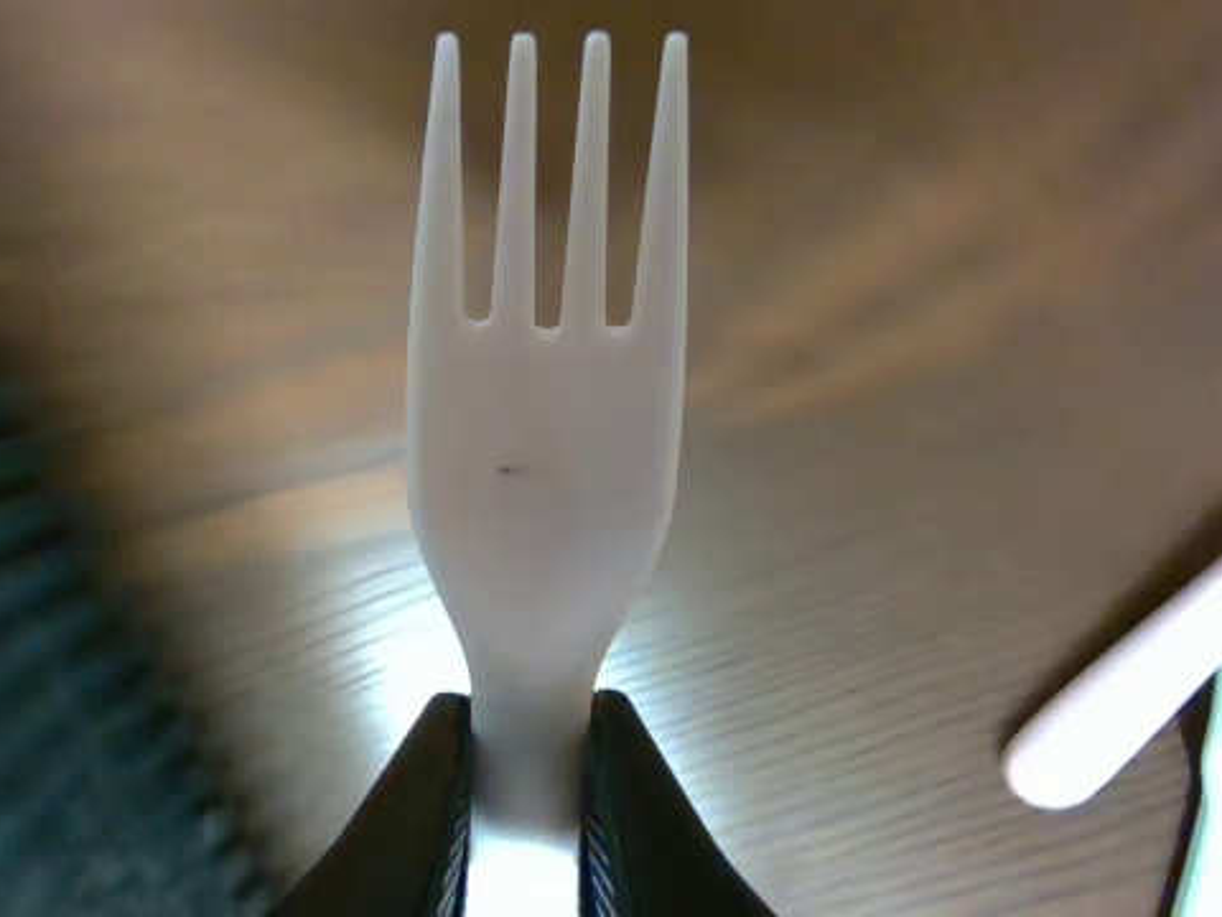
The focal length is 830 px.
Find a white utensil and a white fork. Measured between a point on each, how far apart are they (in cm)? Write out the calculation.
White utensil: pixel (1098, 722), depth: about 19.8 cm
White fork: pixel (525, 564), depth: about 9.2 cm
Difference in the image plane: about 14.9 cm
Depth difference = 19.8 - 9.2 = 10.6 cm
Total distance = sqrt(difference in the image plane^2 + depth difference^2) = sqrt(14.9^2 + 10.6^2) = 18.3 cm
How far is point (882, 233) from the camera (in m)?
0.18
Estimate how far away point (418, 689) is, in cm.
21.0
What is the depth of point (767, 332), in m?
0.19
